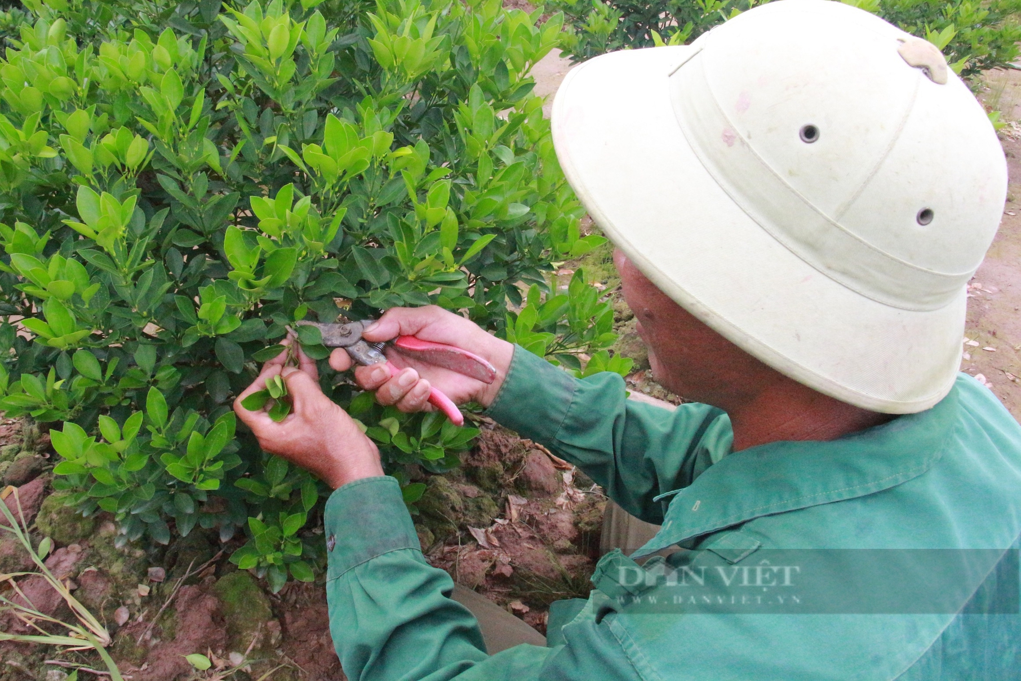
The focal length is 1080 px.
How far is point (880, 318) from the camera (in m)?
0.756
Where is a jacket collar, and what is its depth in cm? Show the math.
Position in the image: (807, 474)
Edge pixels: (631, 556), (955, 423)
Apparent span = √((955 - 631)² + (556 - 423)²) = 350 px
Actual span ≈ 26.3 cm
Distance = focal length × actual span / apparent span = 1080 × 26.3 / 350 = 81.2 cm
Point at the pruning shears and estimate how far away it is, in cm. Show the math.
Position in the image: (410, 349)
Edge pixels: (300, 320), (491, 381)
Apparent span = √((491 - 300)² + (381 - 320)²) = 201 px
Actual span ≈ 18.6 cm
Distance = focal length × actual span / apparent span = 1080 × 18.6 / 201 = 99.9 cm
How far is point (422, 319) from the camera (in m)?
1.006
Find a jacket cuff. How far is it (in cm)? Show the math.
Position in the image: (366, 523)
Edge pixels: (328, 560), (401, 489)
Apparent span = √((401 - 328)² + (560 - 489)²) = 102 px
Actual span ≈ 8.5 cm
Distance = focal length × actual span / apparent span = 1080 × 8.5 / 102 = 90.0 cm
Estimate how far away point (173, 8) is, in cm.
104.8
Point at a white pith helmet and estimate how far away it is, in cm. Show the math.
Position in the image: (798, 191)
Edge pixels: (585, 63), (963, 296)
Apparent span = √((963 - 585)² + (296 - 63)²) = 444 px
Actual span ≈ 31.1 cm
Distance = focal length × actual span / apparent span = 1080 × 31.1 / 444 = 75.6 cm
